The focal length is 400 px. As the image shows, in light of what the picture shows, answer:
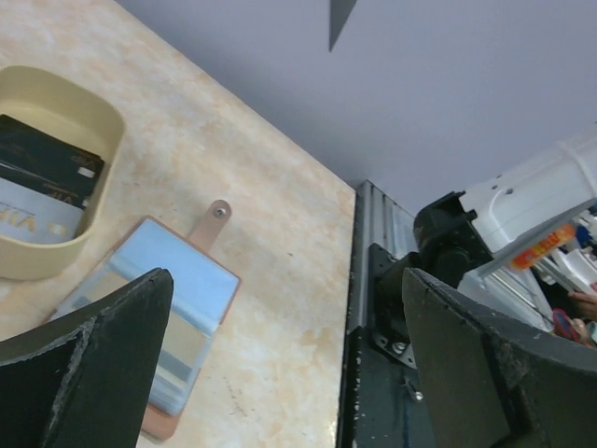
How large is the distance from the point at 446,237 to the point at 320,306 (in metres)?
0.153

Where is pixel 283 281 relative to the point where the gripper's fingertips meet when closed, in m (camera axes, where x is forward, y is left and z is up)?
(0.272, 0.011, -0.040)

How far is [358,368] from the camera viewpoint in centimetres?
40.2

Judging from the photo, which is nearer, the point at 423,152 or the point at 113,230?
the point at 113,230

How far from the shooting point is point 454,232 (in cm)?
42.9

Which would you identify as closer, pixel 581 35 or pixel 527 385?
pixel 527 385

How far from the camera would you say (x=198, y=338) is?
0.951 ft

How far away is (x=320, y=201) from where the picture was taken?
1.967 ft

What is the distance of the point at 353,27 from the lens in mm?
656

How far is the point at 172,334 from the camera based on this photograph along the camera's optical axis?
275 millimetres

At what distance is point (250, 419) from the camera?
0.953 ft

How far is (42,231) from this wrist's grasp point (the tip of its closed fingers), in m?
0.202

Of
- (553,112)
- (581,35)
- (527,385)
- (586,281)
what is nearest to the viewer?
(527,385)

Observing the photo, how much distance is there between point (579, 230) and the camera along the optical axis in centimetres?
134.9

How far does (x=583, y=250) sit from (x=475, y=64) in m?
0.962

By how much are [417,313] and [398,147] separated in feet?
2.142

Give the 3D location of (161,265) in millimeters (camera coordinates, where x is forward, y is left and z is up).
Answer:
(314, 108, -33)

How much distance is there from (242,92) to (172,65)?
6.66 inches

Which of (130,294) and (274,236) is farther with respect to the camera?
(274,236)

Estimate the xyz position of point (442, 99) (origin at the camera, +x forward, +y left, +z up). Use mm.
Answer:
(692, -245, 212)

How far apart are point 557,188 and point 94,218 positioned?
411 millimetres

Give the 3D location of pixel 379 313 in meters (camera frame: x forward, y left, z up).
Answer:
(0.479, -0.095, -0.105)

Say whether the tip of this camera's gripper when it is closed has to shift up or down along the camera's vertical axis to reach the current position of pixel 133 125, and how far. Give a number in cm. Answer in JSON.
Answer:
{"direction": "up", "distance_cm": 12.7}

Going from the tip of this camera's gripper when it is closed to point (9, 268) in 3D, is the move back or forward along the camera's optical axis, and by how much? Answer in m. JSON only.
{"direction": "forward", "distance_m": 0.084}

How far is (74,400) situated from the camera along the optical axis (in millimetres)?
80

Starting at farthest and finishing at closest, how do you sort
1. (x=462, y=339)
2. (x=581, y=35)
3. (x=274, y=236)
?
1. (x=581, y=35)
2. (x=274, y=236)
3. (x=462, y=339)
